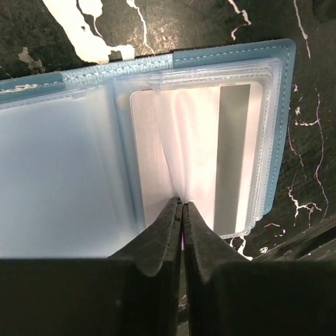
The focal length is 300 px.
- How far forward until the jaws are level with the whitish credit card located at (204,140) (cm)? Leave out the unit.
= 1.6
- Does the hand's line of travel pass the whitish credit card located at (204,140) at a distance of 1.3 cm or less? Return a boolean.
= False
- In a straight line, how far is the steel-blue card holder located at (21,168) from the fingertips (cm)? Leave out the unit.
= 7.2
